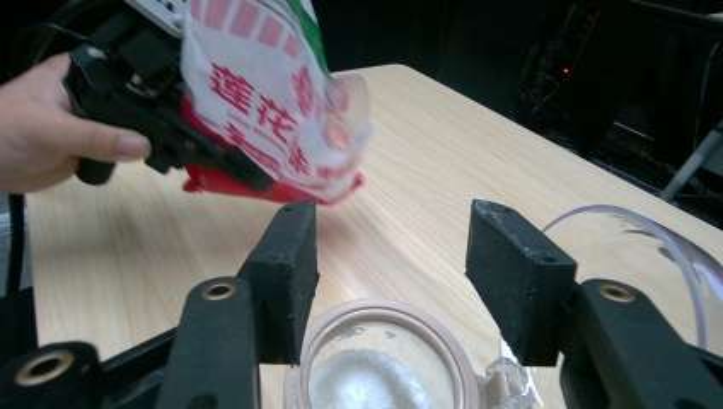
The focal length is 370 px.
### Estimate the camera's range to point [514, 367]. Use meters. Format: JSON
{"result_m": 0.143}

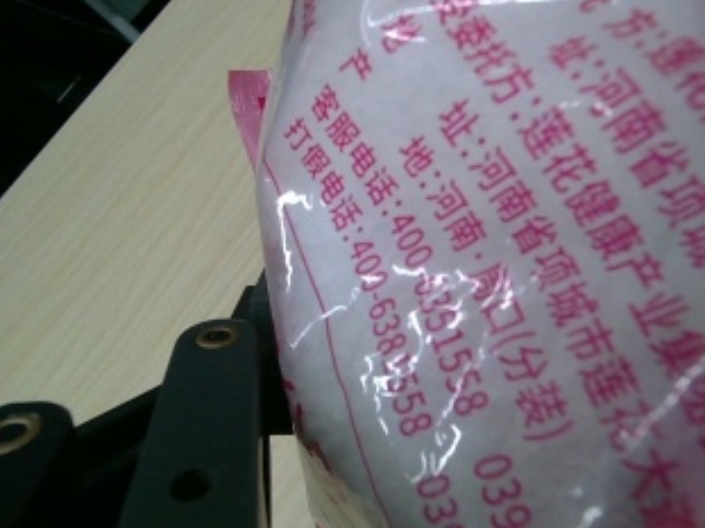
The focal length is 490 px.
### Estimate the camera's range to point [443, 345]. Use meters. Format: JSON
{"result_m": 0.063}

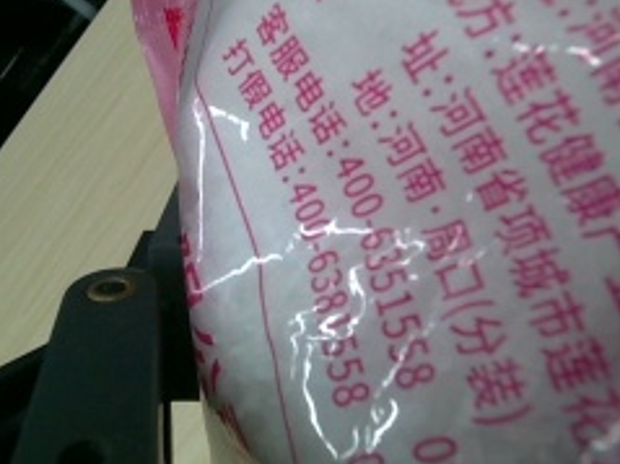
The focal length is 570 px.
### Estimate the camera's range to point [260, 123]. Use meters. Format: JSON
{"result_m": 0.074}

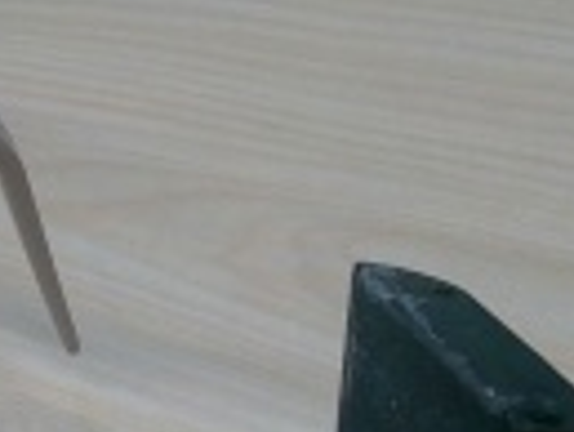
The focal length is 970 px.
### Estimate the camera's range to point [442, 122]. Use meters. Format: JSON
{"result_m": 0.303}

